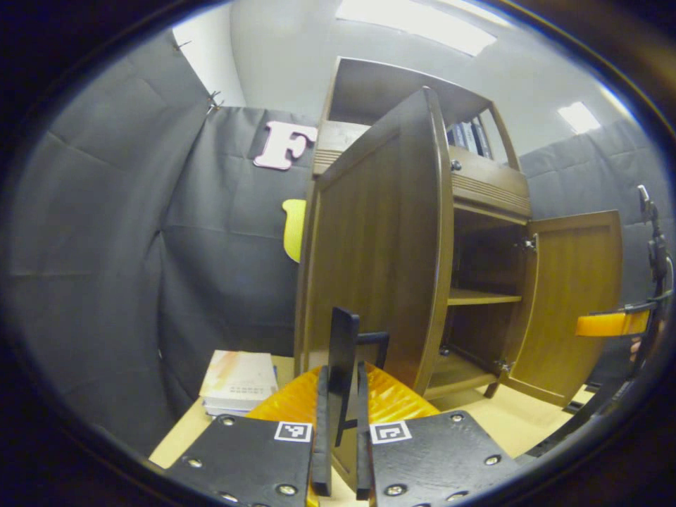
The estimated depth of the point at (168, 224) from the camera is 73 cm.
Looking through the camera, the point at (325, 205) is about 36 cm away.
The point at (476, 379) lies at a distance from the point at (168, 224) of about 128 cm.
